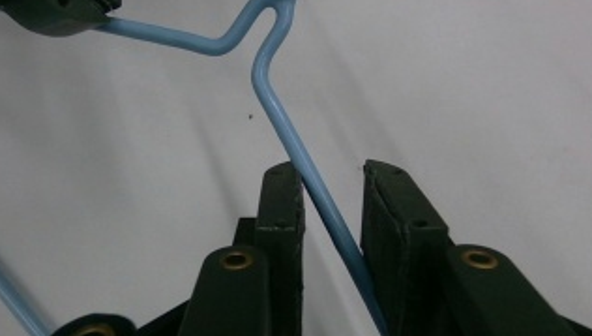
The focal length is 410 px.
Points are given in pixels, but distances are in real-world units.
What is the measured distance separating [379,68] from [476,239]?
0.085 metres

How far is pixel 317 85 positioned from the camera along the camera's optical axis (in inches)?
6.94

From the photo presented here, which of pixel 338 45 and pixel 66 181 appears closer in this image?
pixel 66 181

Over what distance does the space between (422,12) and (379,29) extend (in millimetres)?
28

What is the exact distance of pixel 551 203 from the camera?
0.158 metres

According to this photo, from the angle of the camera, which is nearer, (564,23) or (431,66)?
(431,66)

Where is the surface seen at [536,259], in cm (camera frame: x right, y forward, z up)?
(8.7, 14.6, -3.3)

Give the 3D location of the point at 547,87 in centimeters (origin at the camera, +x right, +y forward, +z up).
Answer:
(11.7, 18.8, 3.7)

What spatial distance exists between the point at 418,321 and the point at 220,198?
0.089 meters

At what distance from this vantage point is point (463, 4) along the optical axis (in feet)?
0.692

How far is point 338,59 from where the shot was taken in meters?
0.185

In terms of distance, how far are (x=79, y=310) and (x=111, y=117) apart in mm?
73

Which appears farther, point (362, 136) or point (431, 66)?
point (431, 66)

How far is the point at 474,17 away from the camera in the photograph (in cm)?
20.7

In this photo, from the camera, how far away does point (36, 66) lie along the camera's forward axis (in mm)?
168

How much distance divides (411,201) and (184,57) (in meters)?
0.132

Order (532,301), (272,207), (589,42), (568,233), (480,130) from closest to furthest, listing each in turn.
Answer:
(532,301)
(272,207)
(568,233)
(480,130)
(589,42)

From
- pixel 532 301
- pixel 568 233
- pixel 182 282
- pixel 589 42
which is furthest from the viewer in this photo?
pixel 589 42

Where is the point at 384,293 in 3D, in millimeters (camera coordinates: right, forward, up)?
(18, 82, -25)

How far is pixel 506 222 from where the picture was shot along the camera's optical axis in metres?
0.152

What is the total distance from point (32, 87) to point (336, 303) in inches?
5.69

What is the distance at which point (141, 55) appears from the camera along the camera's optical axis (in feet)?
0.576

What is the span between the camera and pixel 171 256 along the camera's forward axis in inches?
5.31
